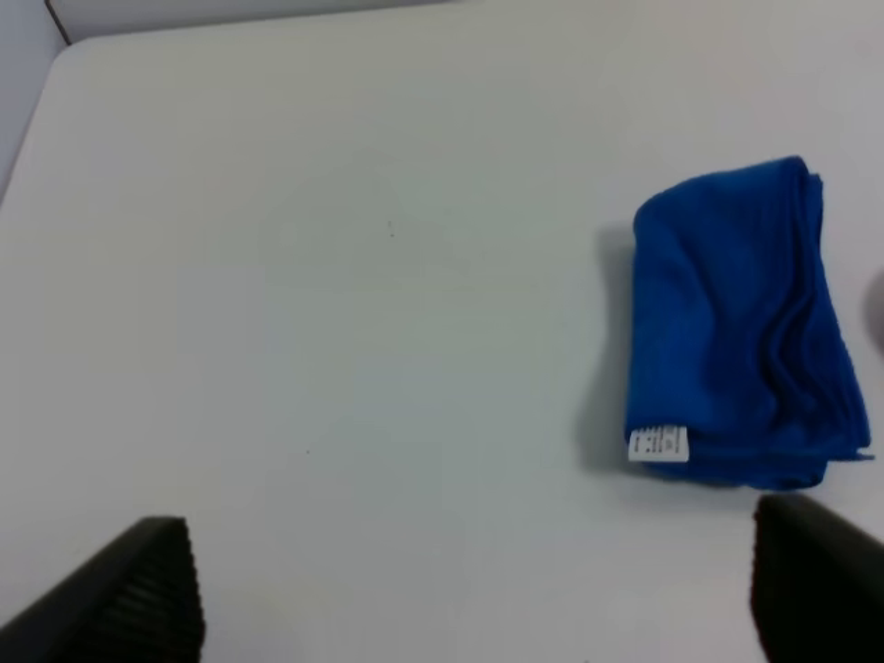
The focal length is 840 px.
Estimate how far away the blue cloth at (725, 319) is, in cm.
37.6
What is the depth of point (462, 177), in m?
0.482
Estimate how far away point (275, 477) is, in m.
0.392
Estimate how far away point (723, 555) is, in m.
0.346
